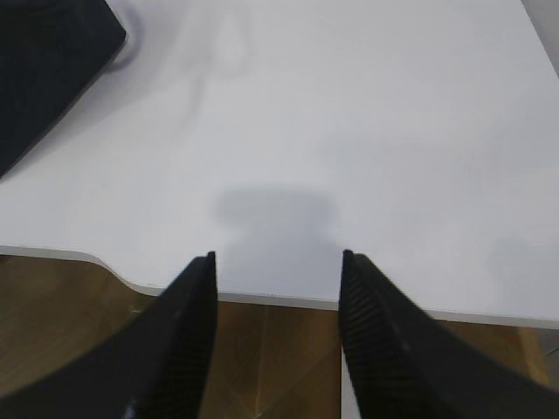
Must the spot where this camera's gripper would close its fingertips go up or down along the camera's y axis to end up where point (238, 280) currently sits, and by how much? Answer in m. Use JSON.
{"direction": "down", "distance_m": 0.043}

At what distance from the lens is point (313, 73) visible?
48.2 cm

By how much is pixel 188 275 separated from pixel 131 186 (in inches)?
12.10

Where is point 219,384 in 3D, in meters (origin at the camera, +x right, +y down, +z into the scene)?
(-0.157, 0.488, 1.101)

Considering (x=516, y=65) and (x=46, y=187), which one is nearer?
(x=46, y=187)

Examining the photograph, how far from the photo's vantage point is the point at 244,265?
344 mm

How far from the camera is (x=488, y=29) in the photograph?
21.08 inches

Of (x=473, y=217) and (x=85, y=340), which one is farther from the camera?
(x=85, y=340)

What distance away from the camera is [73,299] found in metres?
1.207

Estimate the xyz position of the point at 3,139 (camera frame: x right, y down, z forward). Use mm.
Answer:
(-241, -47, 375)

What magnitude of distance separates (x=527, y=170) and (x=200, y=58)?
14.19 inches

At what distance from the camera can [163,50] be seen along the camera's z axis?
19.68 inches

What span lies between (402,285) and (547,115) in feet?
0.863

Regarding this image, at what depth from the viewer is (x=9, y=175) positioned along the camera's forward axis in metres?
0.392

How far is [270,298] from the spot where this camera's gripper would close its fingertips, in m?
0.218

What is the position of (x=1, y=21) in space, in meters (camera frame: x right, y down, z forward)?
(-0.217, -0.134, 0.335)

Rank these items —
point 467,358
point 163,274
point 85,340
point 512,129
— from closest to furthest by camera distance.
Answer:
point 467,358
point 163,274
point 512,129
point 85,340

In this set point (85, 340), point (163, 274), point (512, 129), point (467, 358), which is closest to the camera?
point (467, 358)

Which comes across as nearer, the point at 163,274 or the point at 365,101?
the point at 163,274

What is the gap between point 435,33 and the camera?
0.528 metres

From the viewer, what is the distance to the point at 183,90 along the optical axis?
462 millimetres

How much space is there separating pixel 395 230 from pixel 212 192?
0.163 metres

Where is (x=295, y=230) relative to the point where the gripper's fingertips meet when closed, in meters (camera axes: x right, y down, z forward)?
(0.013, 0.006, 0.242)

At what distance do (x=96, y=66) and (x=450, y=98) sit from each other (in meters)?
0.379

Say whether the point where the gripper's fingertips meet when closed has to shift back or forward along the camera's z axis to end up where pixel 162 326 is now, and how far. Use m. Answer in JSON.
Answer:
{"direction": "back", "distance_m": 0.039}

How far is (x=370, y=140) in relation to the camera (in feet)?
1.392

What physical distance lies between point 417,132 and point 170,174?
0.805 ft
